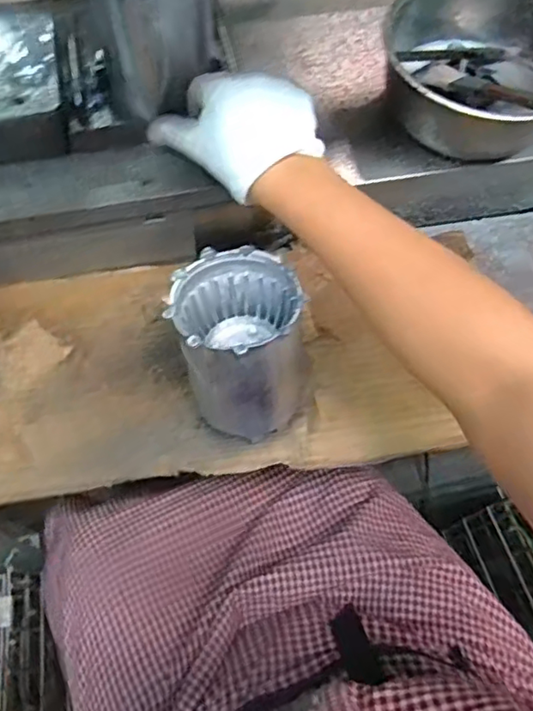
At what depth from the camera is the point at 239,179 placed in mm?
422

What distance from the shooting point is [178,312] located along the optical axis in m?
0.42

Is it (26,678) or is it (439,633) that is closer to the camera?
(439,633)

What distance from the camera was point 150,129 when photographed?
1.536 ft

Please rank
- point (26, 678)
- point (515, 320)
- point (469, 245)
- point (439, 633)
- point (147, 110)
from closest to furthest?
point (515, 320), point (147, 110), point (439, 633), point (469, 245), point (26, 678)

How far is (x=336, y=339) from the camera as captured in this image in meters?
0.53

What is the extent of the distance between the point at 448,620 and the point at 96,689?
1.045 ft

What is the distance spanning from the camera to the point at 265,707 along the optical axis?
0.45 m

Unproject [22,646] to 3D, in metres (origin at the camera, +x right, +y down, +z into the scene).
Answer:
(-0.312, 0.371, 0.758)

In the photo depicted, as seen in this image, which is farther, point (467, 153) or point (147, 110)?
point (467, 153)

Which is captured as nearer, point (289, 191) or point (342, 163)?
point (289, 191)

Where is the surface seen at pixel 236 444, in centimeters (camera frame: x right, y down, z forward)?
(-2.5, 7.1, 48.2)

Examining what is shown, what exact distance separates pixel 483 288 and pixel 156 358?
0.922 ft

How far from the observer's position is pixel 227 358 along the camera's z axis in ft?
1.29

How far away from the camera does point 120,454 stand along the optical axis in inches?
18.76

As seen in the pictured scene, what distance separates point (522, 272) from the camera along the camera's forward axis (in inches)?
22.64

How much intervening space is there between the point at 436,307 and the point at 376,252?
53mm

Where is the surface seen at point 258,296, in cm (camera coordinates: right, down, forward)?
(-0.6, -4.6, 45.9)

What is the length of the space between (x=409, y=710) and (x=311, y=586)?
26.9cm

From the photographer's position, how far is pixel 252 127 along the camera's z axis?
42.5cm

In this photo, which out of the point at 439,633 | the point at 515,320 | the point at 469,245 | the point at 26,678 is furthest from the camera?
the point at 26,678

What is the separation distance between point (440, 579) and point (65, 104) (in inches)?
21.16

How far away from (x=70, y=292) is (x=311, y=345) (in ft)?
0.75
